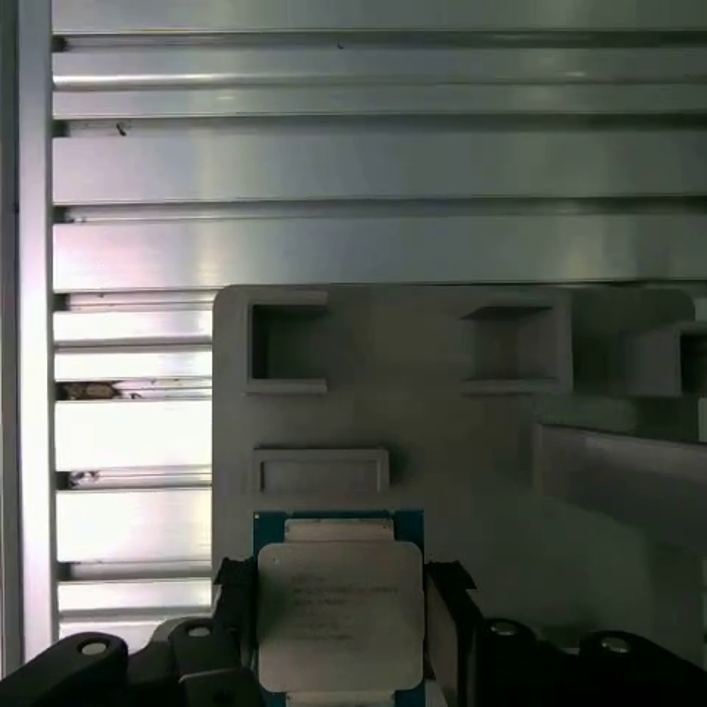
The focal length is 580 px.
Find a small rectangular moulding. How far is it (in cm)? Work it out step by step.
Location: (321, 472)
Edges: (257, 472), (389, 472)
Size in pixels = 389 - 257 = 132 px
Real size ~ 5.5 cm
Distance = focal length * real size / size in pixels = 580 * 5.5 / 132 = 24.2 cm
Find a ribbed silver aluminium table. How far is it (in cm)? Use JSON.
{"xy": [130, 251], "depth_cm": 26.2}
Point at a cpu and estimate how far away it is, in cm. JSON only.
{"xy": [340, 616], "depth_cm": 14.2}
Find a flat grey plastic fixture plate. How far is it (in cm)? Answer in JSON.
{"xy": [424, 442], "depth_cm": 25.6}
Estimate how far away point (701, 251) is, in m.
0.270
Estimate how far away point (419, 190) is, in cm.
26.7
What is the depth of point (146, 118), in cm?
26.5
